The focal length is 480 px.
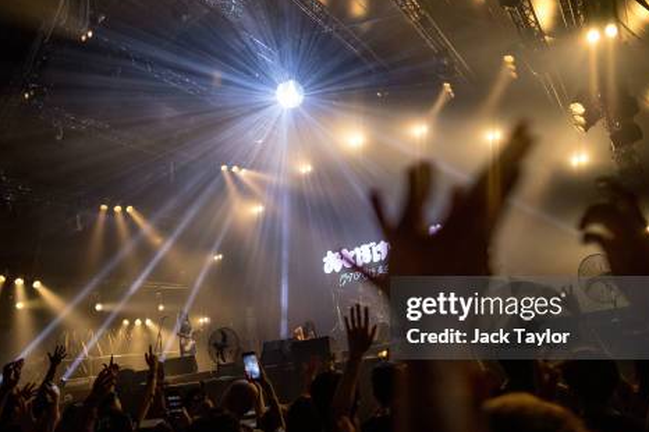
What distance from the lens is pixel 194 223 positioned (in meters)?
17.3

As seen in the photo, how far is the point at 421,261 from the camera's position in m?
1.17

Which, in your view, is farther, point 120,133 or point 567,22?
point 120,133

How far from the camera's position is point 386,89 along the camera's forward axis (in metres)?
11.8

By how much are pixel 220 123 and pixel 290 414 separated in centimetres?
1093

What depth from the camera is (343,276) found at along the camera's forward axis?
15.2m

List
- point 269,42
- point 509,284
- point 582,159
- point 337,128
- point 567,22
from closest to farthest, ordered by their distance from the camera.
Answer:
point 509,284 < point 567,22 < point 269,42 < point 582,159 < point 337,128

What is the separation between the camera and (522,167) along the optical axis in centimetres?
112

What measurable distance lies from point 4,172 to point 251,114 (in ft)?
20.1

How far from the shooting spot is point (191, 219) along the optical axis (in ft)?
56.3

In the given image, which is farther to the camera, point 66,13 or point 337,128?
point 337,128

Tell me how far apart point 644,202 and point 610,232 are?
37.7 ft

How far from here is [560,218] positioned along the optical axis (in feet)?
40.3

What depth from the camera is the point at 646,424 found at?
181 centimetres

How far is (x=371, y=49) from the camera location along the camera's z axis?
10.2 metres

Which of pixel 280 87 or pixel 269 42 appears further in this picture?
pixel 280 87

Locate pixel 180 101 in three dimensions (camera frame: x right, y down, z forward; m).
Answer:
(-3.40, -2.71, 11.39)

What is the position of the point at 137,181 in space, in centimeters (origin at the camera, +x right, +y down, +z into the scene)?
(-565, -103, 1450)

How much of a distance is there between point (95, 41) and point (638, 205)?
9.35 m

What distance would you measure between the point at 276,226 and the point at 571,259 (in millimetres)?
9717

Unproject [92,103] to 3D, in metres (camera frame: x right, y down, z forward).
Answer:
(-4.96, -2.40, 10.29)

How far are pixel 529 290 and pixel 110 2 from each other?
7.77m

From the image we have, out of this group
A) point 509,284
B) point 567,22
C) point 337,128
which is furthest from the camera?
point 337,128
